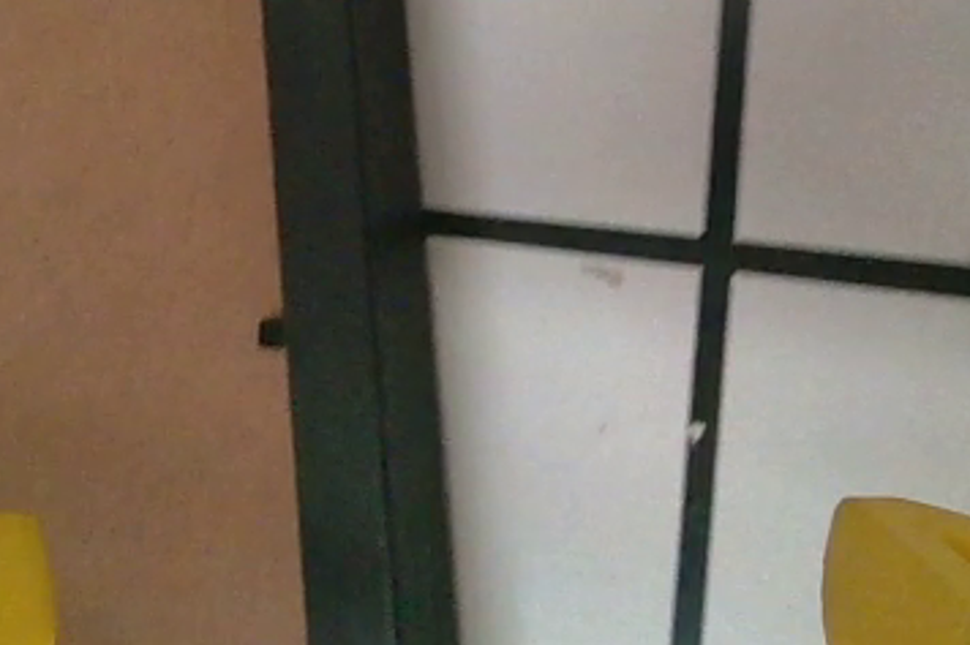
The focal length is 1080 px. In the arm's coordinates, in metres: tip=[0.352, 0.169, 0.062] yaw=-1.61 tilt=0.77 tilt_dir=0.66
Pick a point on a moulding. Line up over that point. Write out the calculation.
Moulding: pixel (331, 186)
Spot straight below the gripper: (641, 469)
Gap right in the picture ≈ -0.037 m
Gap up in the picture ≈ 0.038 m
Picture right, in the arm's axes = (cos(yaw), sin(yaw)) = (cos(-1.61), sin(-1.61)) = (-0.039, -0.999)
Picture up, in the arm's axes = (-sin(yaw), cos(yaw)) = (0.999, -0.039)
Move = gap right × picture right + gap up × picture up = -0.037 × (-0.039, -0.999) + 0.038 × (0.999, -0.039) = (0.039, 0.035) m
Target = tip + move = (0.352, 0.169) + (0.039, 0.035) = (0.391, 0.204) m
Length of the move = √(0.039² + 0.035²) = 0.052 m
Lined up before the move (within 0.02 m)? 0.052 ≥ 0.02, so no
